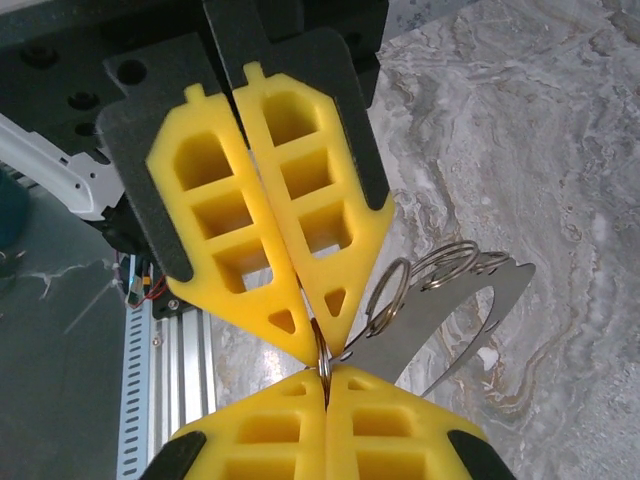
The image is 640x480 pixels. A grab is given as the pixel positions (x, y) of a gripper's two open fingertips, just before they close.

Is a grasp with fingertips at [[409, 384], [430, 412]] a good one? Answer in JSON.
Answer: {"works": false, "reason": "slips"}

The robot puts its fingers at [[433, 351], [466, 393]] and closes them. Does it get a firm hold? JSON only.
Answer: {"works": true}

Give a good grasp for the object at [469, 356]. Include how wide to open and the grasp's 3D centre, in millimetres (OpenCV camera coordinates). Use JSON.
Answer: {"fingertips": [[440, 357], [464, 383]], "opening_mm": 31, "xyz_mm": [125, 124, 372]}

